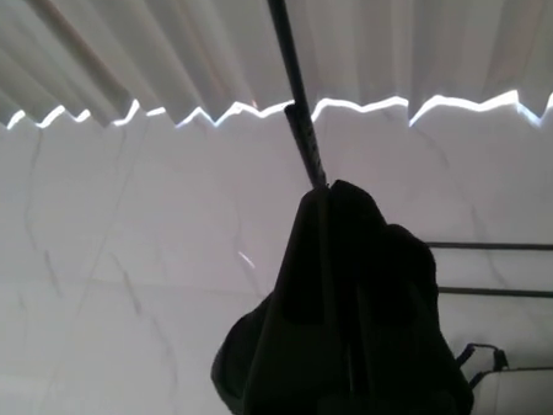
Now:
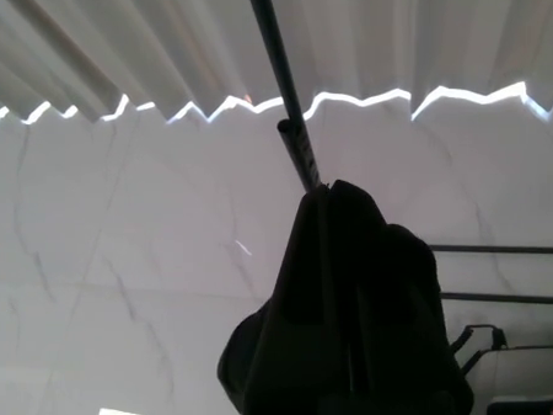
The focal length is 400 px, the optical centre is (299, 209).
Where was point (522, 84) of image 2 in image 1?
[515, 92]
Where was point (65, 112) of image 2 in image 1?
[78, 116]
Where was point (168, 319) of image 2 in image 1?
[173, 313]
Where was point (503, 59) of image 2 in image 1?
[495, 68]
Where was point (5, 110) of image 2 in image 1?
[21, 114]
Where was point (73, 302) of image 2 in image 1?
[80, 297]
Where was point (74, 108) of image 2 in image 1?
[87, 113]
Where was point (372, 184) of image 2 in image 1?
[372, 185]
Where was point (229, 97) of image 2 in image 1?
[235, 103]
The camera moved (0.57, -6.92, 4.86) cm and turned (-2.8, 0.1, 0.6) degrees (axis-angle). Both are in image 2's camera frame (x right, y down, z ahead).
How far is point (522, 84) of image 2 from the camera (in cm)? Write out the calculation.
Match in image 1: (515, 92)
Lens distortion: small
With the camera's turn undone = (515, 92) rotated by (2.8, -0.1, -0.6) degrees = (516, 68)
Disparity in y = 68 - 84 = -16 px
Pixels from centre = 68 - 209 = -141 px
Depth = (focal length * move down - pixels from centre * move ahead) / disparity = (400 * (-6.92) - (-141) * 4.86) / (-16) = (-2768 - (-685.26)) / (-16) = -2082.74 / (-16) = 130.2 cm
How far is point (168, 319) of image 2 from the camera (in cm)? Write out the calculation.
Match in image 1: (173, 313)
Lens distortion: small
With the camera's turn undone = (173, 313) rotated by (2.8, -0.1, -0.6) degrees = (175, 294)
Disparity in y = 294 - 319 = -25 px
Pixels from centre = 294 - 209 = 85 px
Depth = (focal length * move down - pixels from centre * move ahead) / disparity = (400 * (-6.92) - 85 * 4.86) / (-25) = (-2768 - 413.1) / (-25) = -3181.1 / (-25) = 127.2 cm
